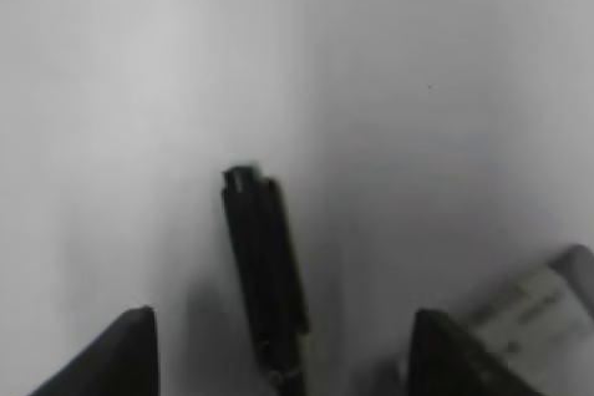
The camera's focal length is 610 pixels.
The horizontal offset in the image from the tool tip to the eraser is 0.063m right.
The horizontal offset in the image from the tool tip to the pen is 0.002m left.
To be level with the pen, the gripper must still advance 0.029m.
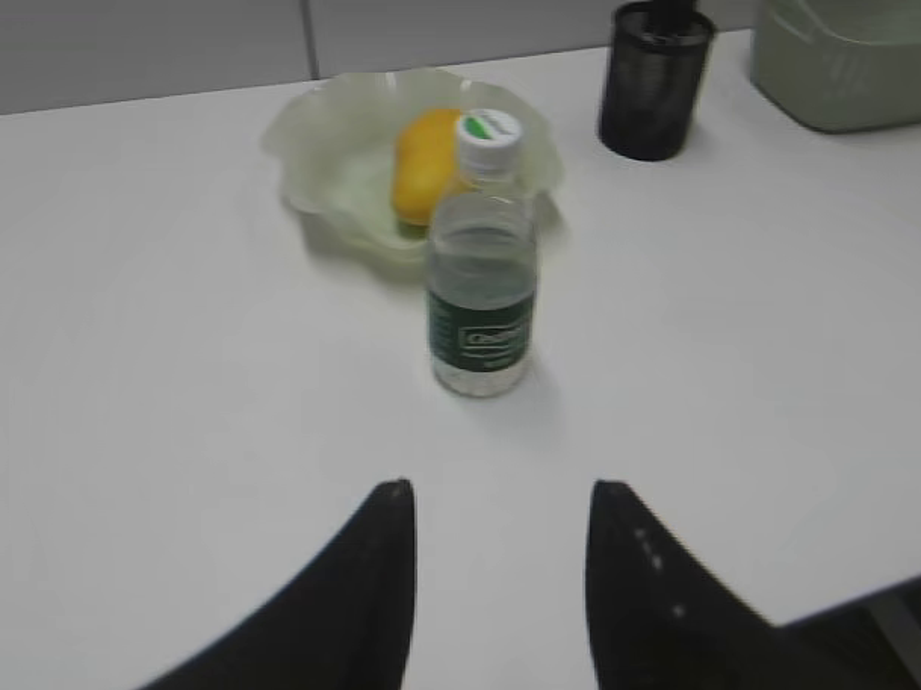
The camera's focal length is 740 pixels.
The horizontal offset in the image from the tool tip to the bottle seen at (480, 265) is 0.006m left.
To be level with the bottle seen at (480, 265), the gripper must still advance 0.261m.
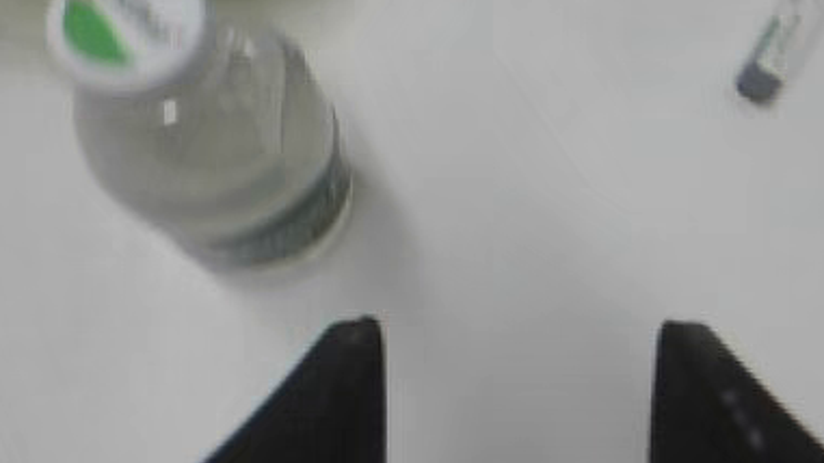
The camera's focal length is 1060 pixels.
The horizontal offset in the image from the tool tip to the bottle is 0.068m left.
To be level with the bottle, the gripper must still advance 0.128m.
